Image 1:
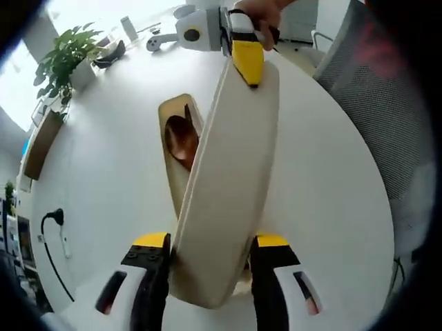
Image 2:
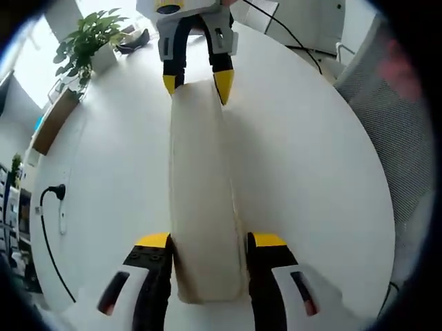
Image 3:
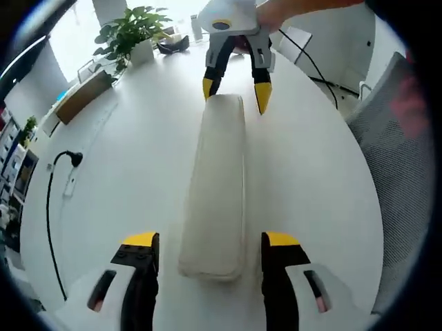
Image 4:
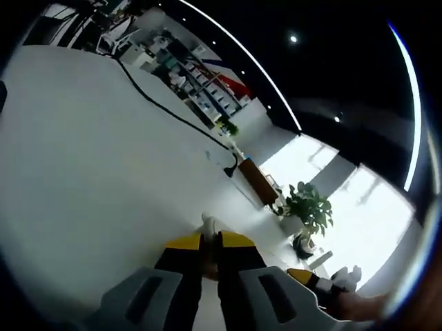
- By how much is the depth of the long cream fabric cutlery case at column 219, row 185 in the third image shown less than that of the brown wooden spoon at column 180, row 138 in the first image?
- 2.5cm
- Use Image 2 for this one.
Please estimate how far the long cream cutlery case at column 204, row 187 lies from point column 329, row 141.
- 16.7cm
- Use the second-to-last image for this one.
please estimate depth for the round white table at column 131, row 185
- 18.3cm
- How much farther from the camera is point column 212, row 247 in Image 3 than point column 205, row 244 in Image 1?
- 2.2cm
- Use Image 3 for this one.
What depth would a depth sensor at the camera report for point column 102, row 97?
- 40.5cm
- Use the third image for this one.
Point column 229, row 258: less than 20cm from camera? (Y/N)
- Y
